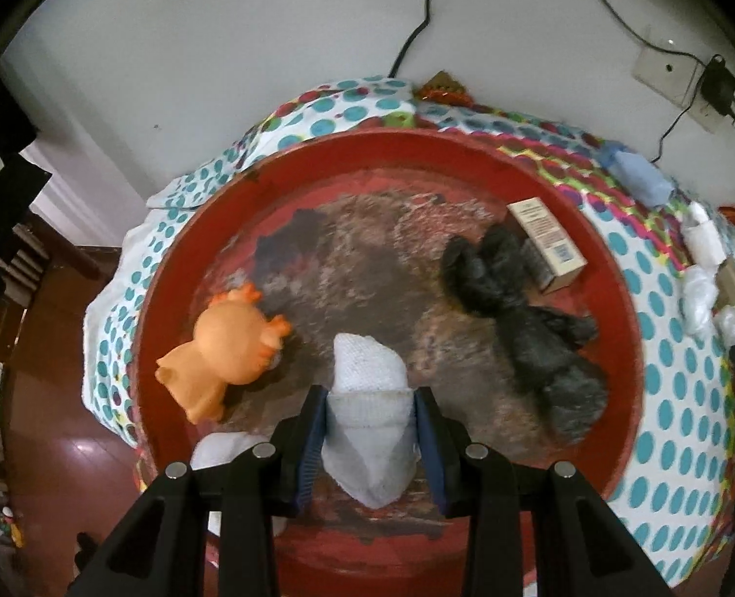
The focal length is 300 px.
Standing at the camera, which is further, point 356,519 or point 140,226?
point 140,226

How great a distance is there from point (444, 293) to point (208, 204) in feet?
0.60

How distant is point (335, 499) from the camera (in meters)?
0.14

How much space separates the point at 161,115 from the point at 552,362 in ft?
2.13

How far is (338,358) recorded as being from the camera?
0.413 feet

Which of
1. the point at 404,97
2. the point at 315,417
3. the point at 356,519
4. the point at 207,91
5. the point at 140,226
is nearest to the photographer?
the point at 315,417

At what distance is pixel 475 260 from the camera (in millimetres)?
165

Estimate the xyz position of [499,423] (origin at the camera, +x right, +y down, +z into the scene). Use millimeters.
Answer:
(77, 72, 151)

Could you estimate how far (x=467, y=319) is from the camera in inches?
7.11

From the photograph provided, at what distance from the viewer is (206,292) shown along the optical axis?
206 millimetres

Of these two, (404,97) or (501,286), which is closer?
(501,286)

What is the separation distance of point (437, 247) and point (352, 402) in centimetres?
13.4

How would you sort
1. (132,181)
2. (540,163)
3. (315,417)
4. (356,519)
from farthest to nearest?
1. (132,181)
2. (540,163)
3. (356,519)
4. (315,417)

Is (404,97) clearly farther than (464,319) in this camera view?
Yes

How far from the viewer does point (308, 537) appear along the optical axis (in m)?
0.13

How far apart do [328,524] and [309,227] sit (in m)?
0.20

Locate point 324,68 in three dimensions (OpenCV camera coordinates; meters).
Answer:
(-0.055, -0.296, 0.298)

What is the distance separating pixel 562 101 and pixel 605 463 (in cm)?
38.0

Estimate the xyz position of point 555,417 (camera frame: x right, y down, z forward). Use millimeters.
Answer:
(106, 66, 134)

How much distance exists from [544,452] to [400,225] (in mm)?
183

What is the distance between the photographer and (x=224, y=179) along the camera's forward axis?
39.2cm

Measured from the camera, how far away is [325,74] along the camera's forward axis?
1.007 feet

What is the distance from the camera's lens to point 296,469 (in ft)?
0.22
